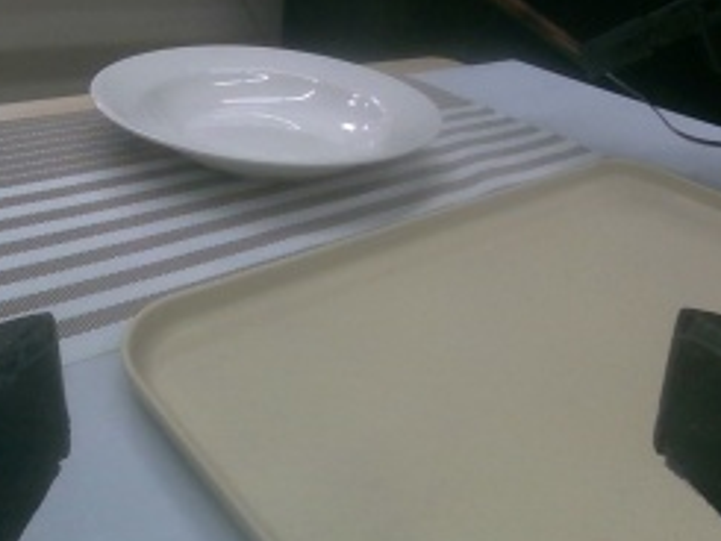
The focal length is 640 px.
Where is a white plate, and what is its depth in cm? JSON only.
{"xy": [269, 113], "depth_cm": 44.9}
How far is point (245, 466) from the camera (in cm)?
19.5
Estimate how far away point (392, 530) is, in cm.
18.3
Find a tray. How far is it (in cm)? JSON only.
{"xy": [398, 386], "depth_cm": 23.4}
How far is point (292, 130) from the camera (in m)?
0.431
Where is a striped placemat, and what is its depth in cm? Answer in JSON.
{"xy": [39, 216], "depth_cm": 31.3}
